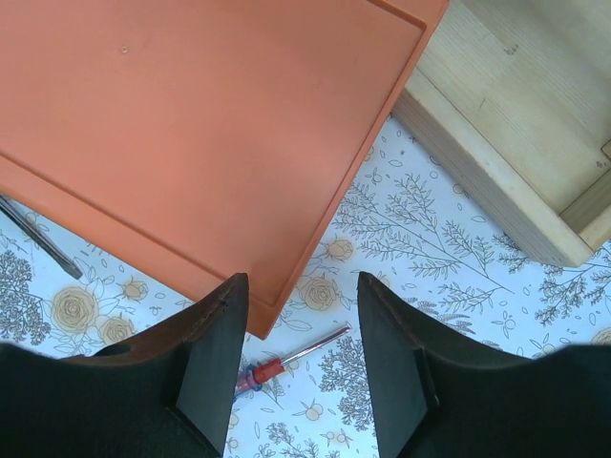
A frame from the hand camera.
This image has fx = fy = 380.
closer one (the spot at (265, 318), the spot at (23, 211)): The spot at (265, 318).
the spot at (271, 183) camera range: 6 inches.
depth to the spot at (179, 374): 3 inches.
the spot at (581, 277) camera distance: 12 inches.
the spot at (179, 374) / the spot at (581, 277) distance: 13 inches.
the spot at (332, 344) depth value: 12 inches.
point-to-point distance the spot at (332, 344)–the spot at (271, 183): 7 inches.
